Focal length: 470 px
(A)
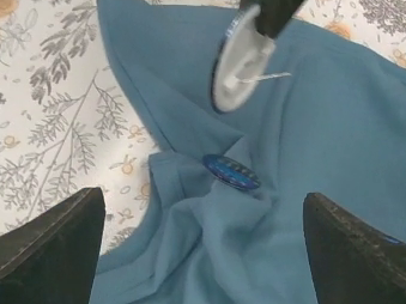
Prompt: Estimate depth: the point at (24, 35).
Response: The point at (24, 35) has a depth from the camera of 40.5 cm.

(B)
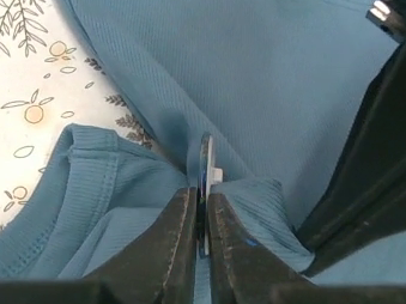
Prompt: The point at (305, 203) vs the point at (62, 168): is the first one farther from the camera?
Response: Yes.

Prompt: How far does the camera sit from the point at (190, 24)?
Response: The depth of the point at (190, 24) is 25.7 cm.

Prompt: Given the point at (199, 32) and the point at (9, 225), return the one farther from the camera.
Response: Of the two, the point at (199, 32) and the point at (9, 225), the farther is the point at (199, 32).

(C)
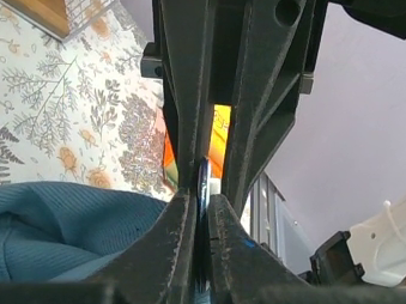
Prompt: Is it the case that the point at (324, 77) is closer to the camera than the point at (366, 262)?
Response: No.

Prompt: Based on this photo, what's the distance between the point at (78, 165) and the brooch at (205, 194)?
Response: The 3D distance between the point at (78, 165) and the brooch at (205, 194) comes to 28.2 cm.

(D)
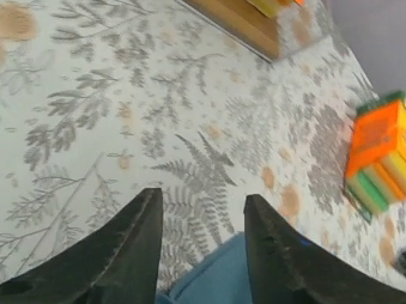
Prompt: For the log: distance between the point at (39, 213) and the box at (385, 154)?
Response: The Euclidean distance from the point at (39, 213) to the box at (385, 154) measures 41.5 cm.

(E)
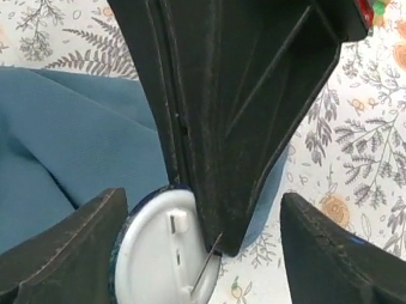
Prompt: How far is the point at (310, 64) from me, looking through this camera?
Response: The point at (310, 64) lies at roughly 15.5 cm from the camera.

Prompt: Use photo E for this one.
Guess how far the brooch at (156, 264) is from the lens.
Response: By my estimate, the brooch at (156, 264) is 12.8 cm from the camera.

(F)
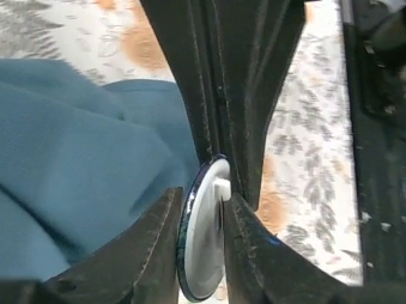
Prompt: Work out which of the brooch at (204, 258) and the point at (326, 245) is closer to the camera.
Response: Comparing the brooch at (204, 258) with the point at (326, 245), the nearer to the camera is the brooch at (204, 258).

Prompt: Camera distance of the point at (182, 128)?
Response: Measured from the camera, the point at (182, 128) is 34.6 cm away.

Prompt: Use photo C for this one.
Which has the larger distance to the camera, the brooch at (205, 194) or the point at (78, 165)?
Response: Checking the brooch at (205, 194) against the point at (78, 165), the farther from the camera turns out to be the point at (78, 165).

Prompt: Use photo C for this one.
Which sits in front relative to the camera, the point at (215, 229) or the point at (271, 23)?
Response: The nearer to the camera, of the point at (215, 229) and the point at (271, 23), is the point at (215, 229).

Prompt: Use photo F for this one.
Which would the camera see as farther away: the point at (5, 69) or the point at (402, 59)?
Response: As for the point at (5, 69) and the point at (402, 59), the farther away is the point at (402, 59).

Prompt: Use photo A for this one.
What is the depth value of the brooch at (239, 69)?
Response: The brooch at (239, 69) lies at roughly 16.4 cm from the camera.

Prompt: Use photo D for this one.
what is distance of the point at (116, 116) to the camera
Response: The camera's distance to the point at (116, 116) comes out to 36.0 cm.

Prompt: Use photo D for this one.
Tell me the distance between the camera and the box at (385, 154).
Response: The distance from the camera to the box at (385, 154) is 55.5 cm.

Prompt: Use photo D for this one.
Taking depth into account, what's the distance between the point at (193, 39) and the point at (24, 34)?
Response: The distance separating the point at (193, 39) and the point at (24, 34) is roughly 17.2 cm.

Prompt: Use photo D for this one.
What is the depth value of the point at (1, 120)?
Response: The point at (1, 120) sits 29.5 cm from the camera.

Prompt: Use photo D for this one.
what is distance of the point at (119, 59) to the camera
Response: Relative to the camera, the point at (119, 59) sits at a depth of 37.8 cm.

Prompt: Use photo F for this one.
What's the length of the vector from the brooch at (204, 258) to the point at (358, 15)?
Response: Straight-line distance, the brooch at (204, 258) to the point at (358, 15): 53.6 cm.

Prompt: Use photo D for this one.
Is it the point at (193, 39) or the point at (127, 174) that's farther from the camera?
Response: Of the point at (193, 39) and the point at (127, 174), the one farther from the camera is the point at (193, 39).

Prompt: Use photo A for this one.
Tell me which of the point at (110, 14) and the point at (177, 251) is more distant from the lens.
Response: Comparing how far the point at (110, 14) and the point at (177, 251) are from the camera, the farther is the point at (110, 14).

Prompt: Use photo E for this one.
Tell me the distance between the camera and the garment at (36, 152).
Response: The garment at (36, 152) is at a depth of 28.1 cm.

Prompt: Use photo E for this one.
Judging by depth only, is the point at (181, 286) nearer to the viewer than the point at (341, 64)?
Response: Yes.

